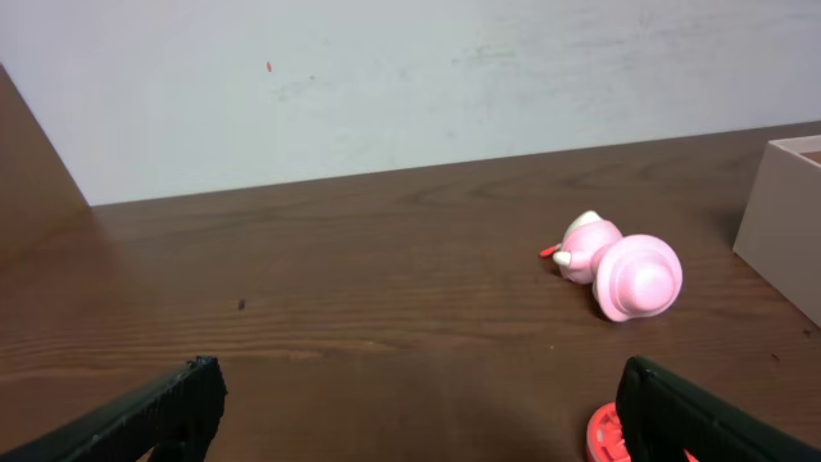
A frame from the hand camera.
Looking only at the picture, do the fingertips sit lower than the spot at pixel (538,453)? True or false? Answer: False
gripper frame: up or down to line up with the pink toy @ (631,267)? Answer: Down
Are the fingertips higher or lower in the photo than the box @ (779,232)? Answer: Lower
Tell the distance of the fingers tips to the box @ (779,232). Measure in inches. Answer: ~14.5 inches
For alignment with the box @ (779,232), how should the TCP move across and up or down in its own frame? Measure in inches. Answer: Right by 11.3 inches, then down by 2.8 inches
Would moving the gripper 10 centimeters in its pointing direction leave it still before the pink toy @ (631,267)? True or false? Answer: True
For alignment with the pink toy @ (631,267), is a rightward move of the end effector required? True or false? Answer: True
